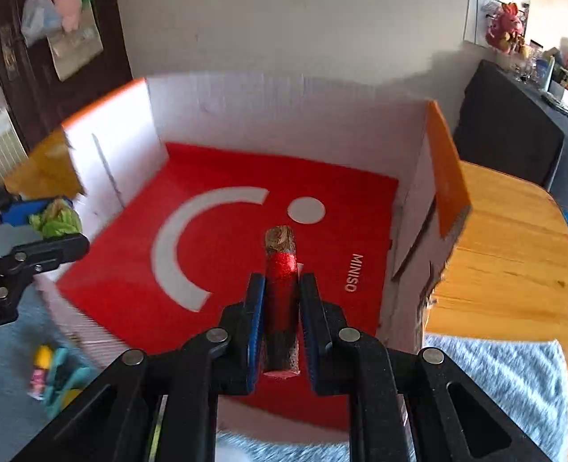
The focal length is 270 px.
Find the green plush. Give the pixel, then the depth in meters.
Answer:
(55, 219), 0.134 meters

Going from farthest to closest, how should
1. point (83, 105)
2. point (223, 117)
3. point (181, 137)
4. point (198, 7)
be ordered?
1. point (83, 105)
2. point (198, 7)
3. point (181, 137)
4. point (223, 117)

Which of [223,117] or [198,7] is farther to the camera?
[198,7]

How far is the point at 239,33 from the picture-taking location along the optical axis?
99.5 centimetres

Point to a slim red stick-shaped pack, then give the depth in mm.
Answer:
(281, 284), 117 mm

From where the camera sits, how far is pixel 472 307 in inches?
7.06

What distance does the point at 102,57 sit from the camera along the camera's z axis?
1024 mm

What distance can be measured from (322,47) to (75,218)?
45.50 inches

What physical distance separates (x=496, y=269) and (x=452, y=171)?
0.163m

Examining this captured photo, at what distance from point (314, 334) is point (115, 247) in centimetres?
21.4

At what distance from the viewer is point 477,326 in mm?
168

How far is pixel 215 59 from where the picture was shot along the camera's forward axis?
44.37 inches

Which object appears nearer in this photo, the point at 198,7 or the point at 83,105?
the point at 198,7

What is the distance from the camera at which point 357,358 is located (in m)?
0.068

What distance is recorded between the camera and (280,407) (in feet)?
0.434

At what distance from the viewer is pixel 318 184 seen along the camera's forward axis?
0.257 meters

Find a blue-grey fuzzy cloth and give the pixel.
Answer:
(505, 382)

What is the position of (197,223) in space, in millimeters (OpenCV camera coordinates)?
(-77, -6, 237)

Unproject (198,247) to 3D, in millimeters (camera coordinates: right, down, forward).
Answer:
(-71, 14, 221)

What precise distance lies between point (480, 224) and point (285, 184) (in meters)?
0.212
